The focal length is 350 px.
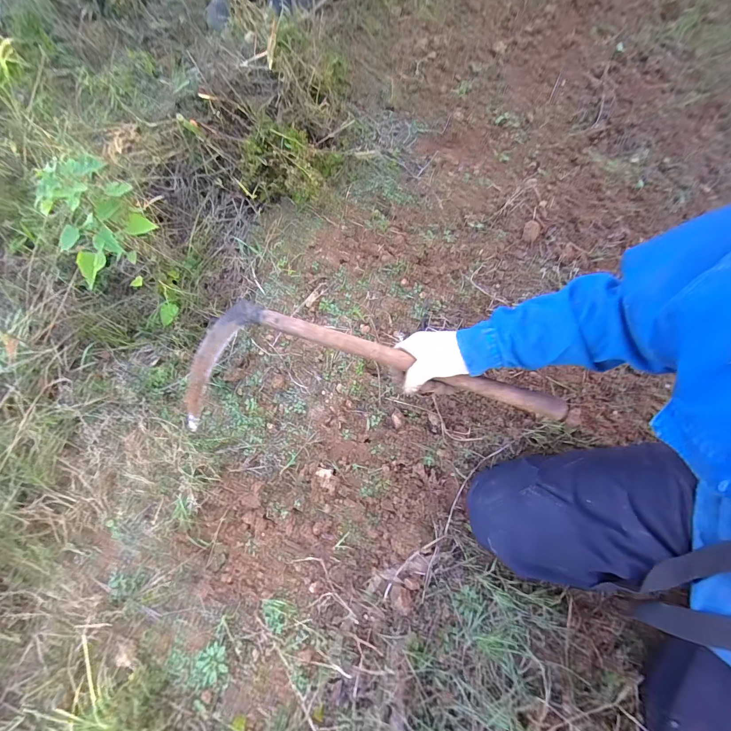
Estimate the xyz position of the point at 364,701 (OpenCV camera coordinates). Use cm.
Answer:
(-0.2, 47.7, 50.3)

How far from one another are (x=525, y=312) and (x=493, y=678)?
0.551 meters

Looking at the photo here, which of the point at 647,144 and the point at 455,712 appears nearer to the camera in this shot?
the point at 455,712

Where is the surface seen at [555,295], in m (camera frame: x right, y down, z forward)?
(0.249, -0.091, 0.464)

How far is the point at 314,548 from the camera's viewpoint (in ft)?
1.839

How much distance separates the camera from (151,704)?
519 mm

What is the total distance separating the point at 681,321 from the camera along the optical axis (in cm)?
24.9

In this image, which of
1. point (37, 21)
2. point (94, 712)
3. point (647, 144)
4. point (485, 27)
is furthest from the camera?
point (37, 21)

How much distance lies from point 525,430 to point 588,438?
0.129 m

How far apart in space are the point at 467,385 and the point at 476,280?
0.287 m

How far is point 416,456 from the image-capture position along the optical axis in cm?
60.9

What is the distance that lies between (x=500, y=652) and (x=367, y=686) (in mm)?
207

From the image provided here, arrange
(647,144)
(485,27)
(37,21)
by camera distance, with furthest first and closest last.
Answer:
(37,21), (485,27), (647,144)

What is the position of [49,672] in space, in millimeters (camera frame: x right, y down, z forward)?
(-501, 487, 561)

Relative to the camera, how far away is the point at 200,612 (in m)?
0.568

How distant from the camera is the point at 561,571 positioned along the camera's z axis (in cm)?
50.6

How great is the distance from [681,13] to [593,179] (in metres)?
0.659

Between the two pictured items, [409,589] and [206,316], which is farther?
[206,316]

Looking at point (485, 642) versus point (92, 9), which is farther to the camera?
point (92, 9)

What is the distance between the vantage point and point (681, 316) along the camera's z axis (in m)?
0.248

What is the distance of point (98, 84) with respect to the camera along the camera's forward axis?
3.613 feet

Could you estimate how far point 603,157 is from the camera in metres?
0.862

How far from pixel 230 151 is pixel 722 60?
4.484ft
